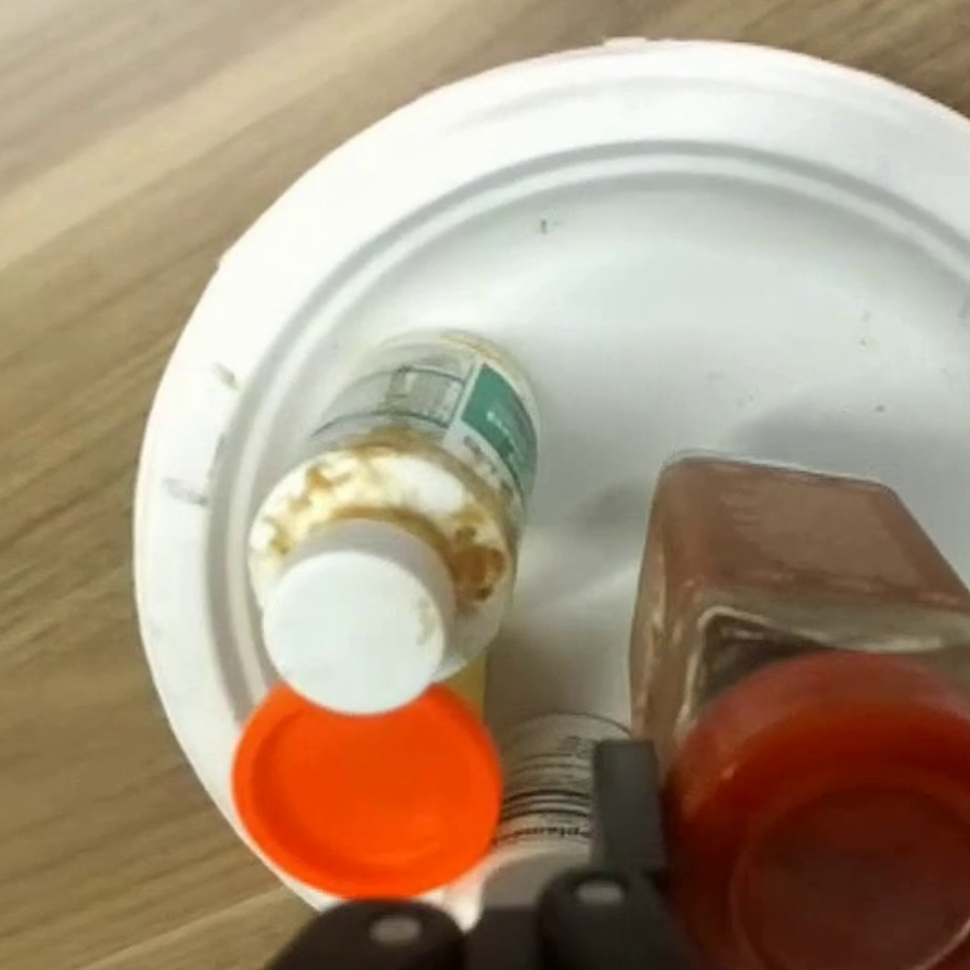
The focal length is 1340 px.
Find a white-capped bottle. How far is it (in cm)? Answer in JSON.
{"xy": [387, 525], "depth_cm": 19.4}
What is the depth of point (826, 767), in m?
0.141
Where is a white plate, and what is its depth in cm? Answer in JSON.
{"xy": [778, 272], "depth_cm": 25.9}
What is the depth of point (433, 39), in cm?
24.5
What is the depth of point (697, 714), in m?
0.168
